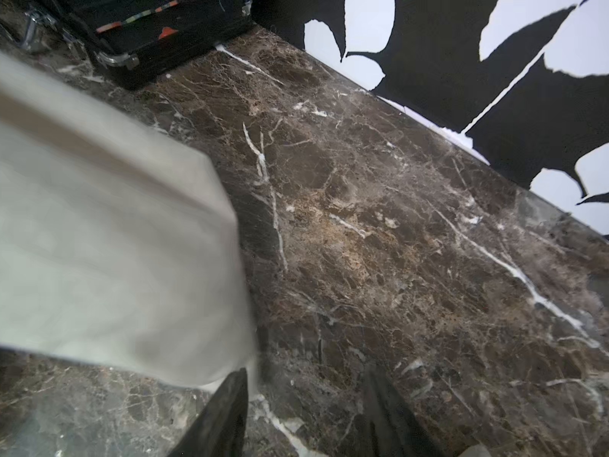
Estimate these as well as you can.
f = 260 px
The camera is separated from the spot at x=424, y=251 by 0.271 m.
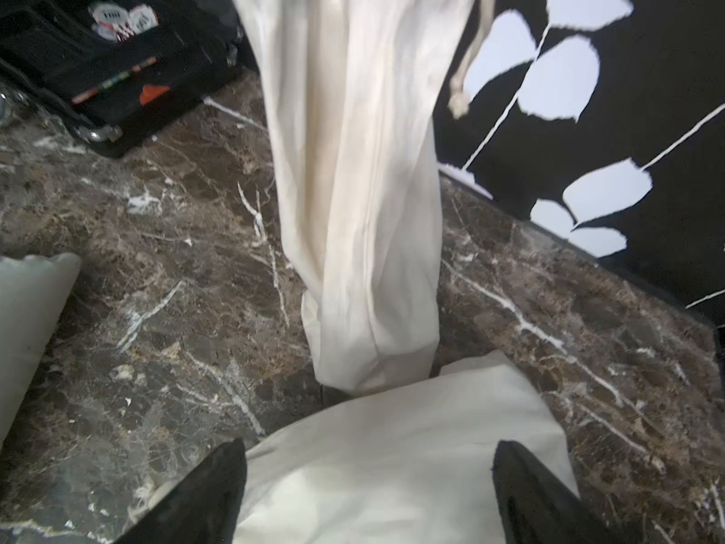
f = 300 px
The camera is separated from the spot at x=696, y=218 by 0.376 m.
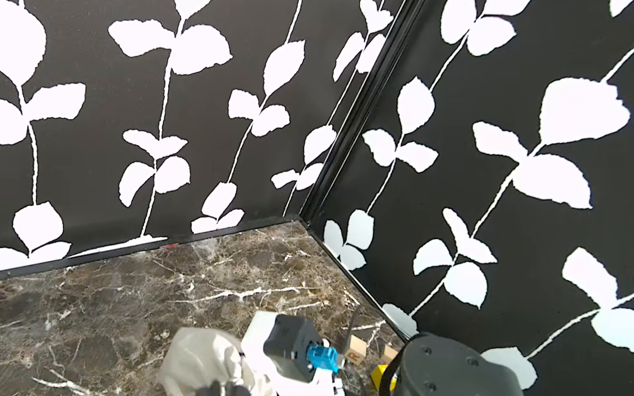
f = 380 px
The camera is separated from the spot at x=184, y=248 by 0.739 m.
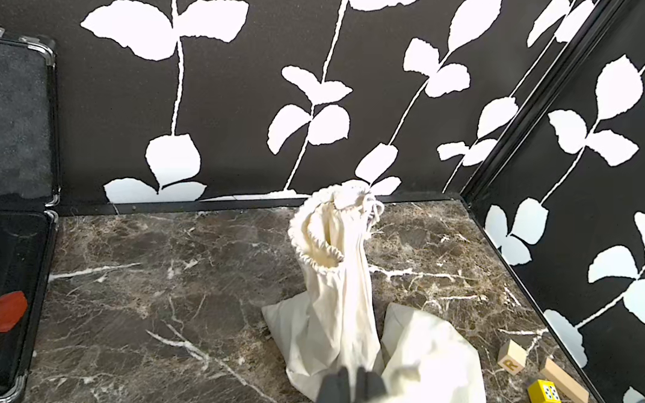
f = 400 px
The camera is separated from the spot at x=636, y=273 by 0.668 m.
